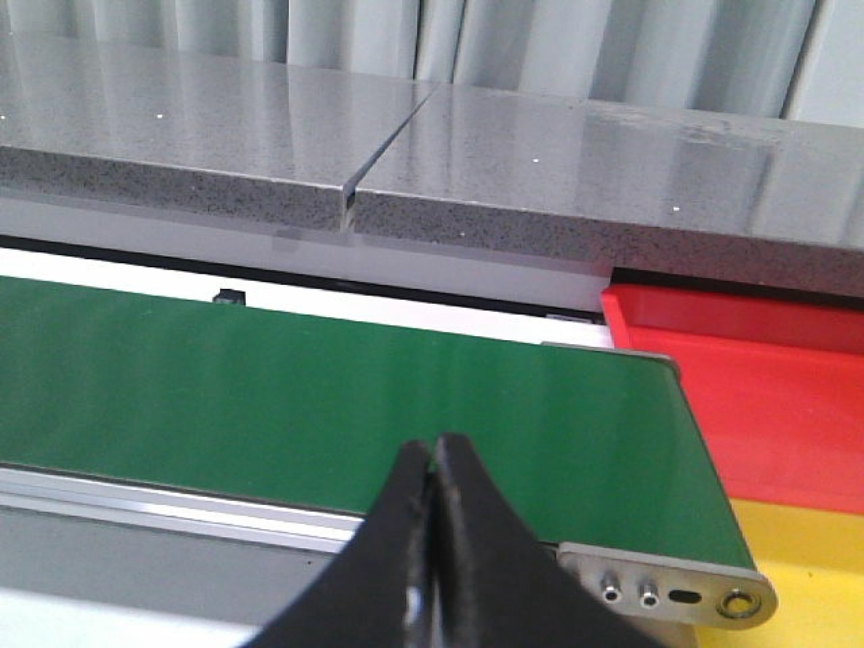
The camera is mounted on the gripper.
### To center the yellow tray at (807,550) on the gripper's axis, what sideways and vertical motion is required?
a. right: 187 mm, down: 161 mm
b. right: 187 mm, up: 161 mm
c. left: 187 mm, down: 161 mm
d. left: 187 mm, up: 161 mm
a

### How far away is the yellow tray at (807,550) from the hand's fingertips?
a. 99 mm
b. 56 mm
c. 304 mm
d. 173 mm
c

